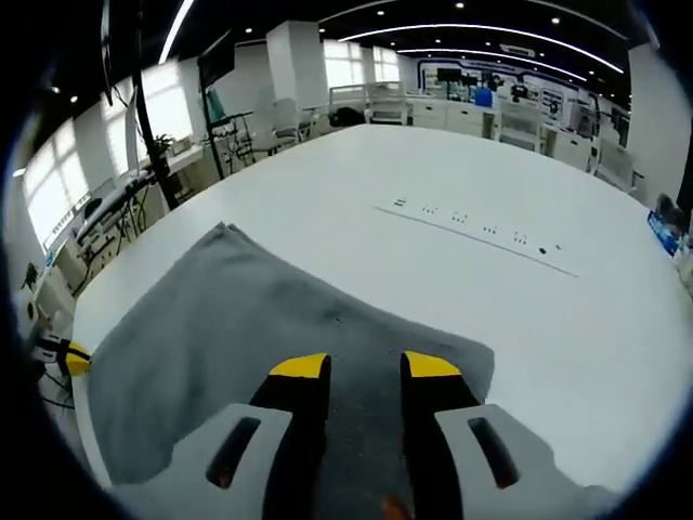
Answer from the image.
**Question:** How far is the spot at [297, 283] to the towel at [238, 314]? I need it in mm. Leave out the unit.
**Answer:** 66

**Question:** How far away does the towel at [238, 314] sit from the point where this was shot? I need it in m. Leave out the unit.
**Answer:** 0.189

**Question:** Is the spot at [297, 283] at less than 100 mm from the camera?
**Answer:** no

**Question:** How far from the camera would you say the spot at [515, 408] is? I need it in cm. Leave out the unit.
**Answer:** 10.0

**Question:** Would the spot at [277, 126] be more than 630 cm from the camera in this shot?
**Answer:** no

